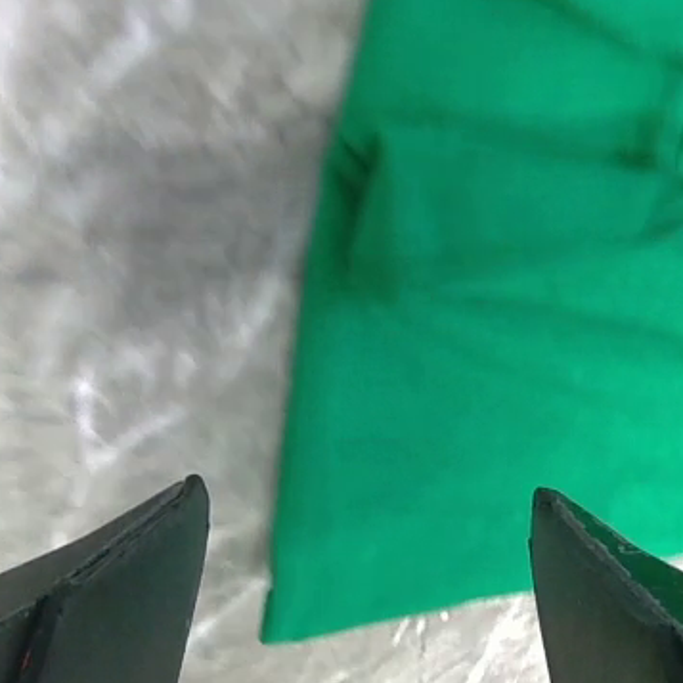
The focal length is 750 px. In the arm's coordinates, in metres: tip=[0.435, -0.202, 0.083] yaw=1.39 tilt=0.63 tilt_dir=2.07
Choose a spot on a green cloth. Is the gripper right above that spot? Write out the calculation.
Green cloth: pixel (601, 282)
Going straight down, the gripper lands at: (250, 366)
Offset right in the image ≈ 0.102 m
Offset up in the image ≈ 0.015 m
Image right, in the arm's axes = (cos(yaw), sin(yaw)) = (cos(1.39), sin(1.39)) = (0.180, 0.984)
Image up, in the arm's axes = (-sin(yaw), cos(yaw)) = (-0.984, 0.180)
Move = offset right · image right + offset up · image up = 0.102 · (0.180, 0.984) + 0.015 · (-0.984, 0.180) = (0.004, 0.103) m
Goal = tip + move = (0.435, -0.202) + (0.004, 0.103) = (0.439, -0.099) m
Distance to move = √(0.004² + 0.103²) = 0.103 m
Lined up (within 0.02 m)? 0.103 ≥ 0.02, so no
